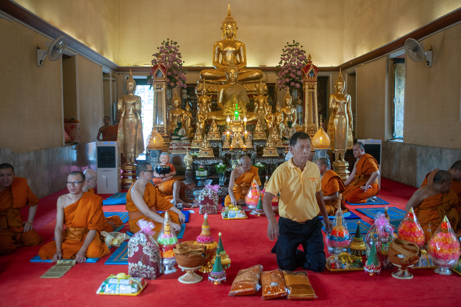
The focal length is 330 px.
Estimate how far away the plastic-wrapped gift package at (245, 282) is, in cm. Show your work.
Endpoints: (231, 286), (260, 286)
Real size ≈ 24.3 cm
Apparent size = 260 - 231 = 29 px
Depth = focal length * real size / apparent size = 330 * 24.3 / 29 = 276.5 cm
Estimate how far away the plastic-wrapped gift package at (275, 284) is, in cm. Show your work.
Endpoints: (269, 270), (273, 298)
Real size ≈ 22.5 cm
Apparent size = sqrt((273 - 269)^2 + (298 - 270)^2) = 28 px
Depth = focal length * real size / apparent size = 330 * 22.5 / 28 = 265.2 cm
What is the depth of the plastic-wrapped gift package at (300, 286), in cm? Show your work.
Endpoints: (287, 296), (317, 296)
Real size ≈ 24.4 cm
Apparent size = 317 - 287 = 30 px
Depth = focal length * real size / apparent size = 330 * 24.4 / 30 = 268.4 cm
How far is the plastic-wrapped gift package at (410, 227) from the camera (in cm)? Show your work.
Endpoints: (411, 206), (420, 248)
Real size ≈ 41.5 cm
Apparent size = sqrt((420 - 411)^2 + (248 - 206)^2) = 43 px
Depth = focal length * real size / apparent size = 330 * 41.5 / 43 = 318.5 cm
